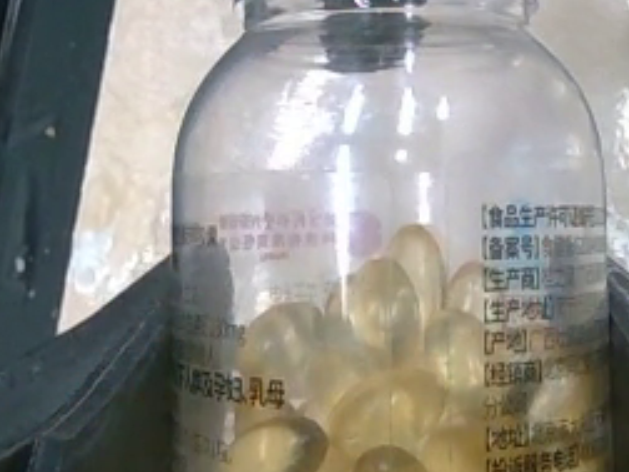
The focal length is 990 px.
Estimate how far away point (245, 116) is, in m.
0.104
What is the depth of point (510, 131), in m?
0.102
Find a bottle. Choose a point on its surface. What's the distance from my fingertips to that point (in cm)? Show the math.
Where the fingertips would meet: at (394, 266), depth ≈ 14.9 cm
Bottle: at (393, 438), depth ≈ 9.6 cm
Ahead = object depth - fingertip depth = 9.6 - 14.9 = -5.3 cm
Right of the fingertips ≈ 0.0 cm
Down from the fingertips ≈ 1.1 cm
Straight-line distance = √(ahead² + right² + down²) = √((-5.3)² + 0.0² + 1.1²) = 5.4 cm
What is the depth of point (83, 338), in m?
0.102
